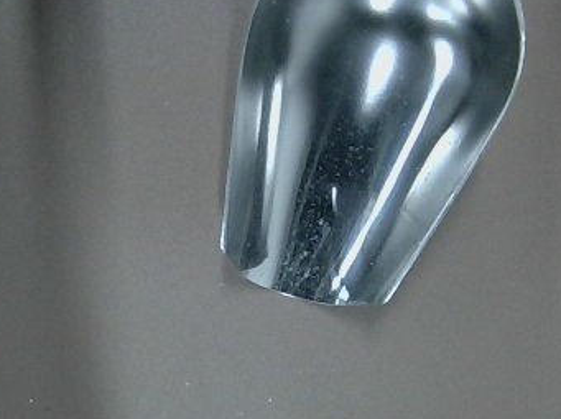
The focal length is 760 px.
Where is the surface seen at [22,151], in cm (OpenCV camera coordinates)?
(-10.3, -2.3, 30.1)

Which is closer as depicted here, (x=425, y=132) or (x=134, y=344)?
(x=425, y=132)

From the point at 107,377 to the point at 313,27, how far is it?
0.161 meters

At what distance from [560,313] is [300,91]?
14.6cm

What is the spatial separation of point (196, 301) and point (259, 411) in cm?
5.4

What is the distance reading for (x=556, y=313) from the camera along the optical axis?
0.327 meters

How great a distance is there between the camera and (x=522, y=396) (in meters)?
0.328

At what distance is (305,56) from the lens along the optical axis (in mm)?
283

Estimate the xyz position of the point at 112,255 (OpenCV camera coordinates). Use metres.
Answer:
(-0.069, 0.019, 0.307)

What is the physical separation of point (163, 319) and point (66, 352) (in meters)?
0.043

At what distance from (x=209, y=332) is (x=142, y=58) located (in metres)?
0.114

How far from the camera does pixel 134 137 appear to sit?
1.000 ft

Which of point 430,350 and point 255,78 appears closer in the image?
point 255,78

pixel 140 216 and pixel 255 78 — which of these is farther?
pixel 140 216

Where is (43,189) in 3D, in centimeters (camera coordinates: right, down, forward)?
(-9.6, -0.8, 30.2)

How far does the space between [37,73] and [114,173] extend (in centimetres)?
4.9

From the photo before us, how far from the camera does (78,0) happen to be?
30.0 centimetres

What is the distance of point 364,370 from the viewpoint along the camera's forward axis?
32.1 centimetres

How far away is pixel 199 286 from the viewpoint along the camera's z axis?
31.1 cm

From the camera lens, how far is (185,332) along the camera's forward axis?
1.023 feet

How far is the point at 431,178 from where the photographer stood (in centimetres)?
29.2
